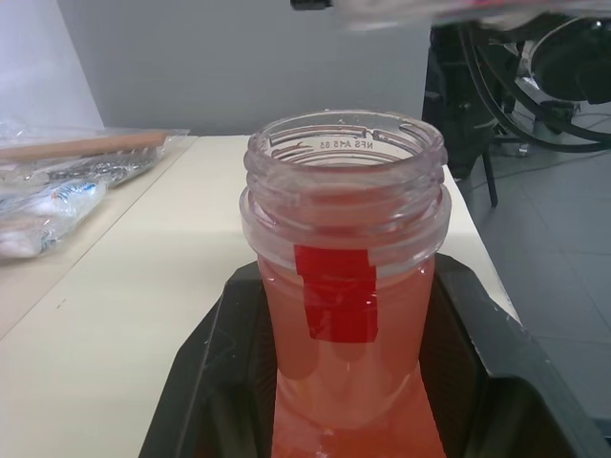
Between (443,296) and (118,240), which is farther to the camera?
(118,240)

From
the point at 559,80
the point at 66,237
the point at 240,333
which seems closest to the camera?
the point at 240,333

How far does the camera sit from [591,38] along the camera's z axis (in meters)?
0.219

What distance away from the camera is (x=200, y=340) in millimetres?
61

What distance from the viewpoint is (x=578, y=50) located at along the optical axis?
22.5 centimetres

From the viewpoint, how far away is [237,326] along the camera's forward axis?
0.061 meters

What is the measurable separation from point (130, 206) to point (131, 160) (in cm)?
8.9

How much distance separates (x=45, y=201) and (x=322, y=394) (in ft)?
1.317

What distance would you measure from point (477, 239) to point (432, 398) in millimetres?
313

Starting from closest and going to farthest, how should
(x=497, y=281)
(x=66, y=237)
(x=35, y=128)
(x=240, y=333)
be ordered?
(x=240, y=333)
(x=497, y=281)
(x=66, y=237)
(x=35, y=128)

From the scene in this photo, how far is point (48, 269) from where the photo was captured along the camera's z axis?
35.4 centimetres

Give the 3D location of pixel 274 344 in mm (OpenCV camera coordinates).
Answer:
(-6, 21, 69)

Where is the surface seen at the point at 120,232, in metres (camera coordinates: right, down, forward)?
(-0.198, 0.002, 0.402)

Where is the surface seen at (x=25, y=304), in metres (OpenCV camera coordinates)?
(-0.238, 0.063, 0.317)

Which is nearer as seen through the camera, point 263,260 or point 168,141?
point 263,260

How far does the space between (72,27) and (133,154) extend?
400 millimetres

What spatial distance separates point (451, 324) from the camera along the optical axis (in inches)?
2.38

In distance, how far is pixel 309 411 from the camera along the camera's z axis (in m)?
0.077

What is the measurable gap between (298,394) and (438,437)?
28 millimetres

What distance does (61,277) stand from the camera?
0.345 m

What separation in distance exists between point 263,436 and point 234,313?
0.067 feet

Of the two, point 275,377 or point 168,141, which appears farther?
point 168,141

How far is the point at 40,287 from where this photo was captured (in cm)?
33.3
